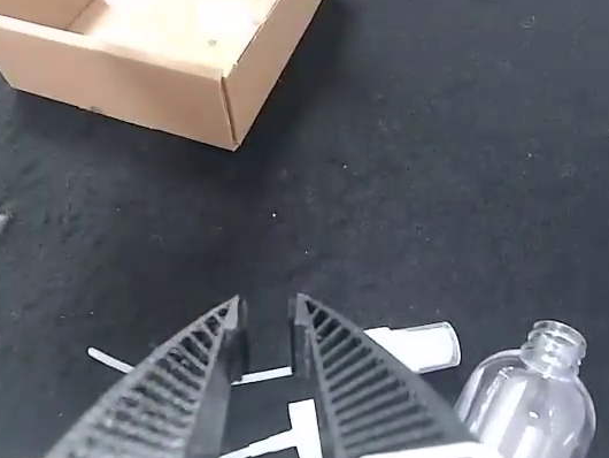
Question: The bare bottle at (531, 402) — depth?
Answer: 0.180 m.

Question: Which object lies further away from the lens, point (199, 183) or point (561, 46)?
Answer: Point (561, 46).

Question: I want to know how far point (393, 24) is from the camera.
Answer: 0.317 m.

Question: Distance of point (542, 302) from the lens?
Answer: 0.227 m.

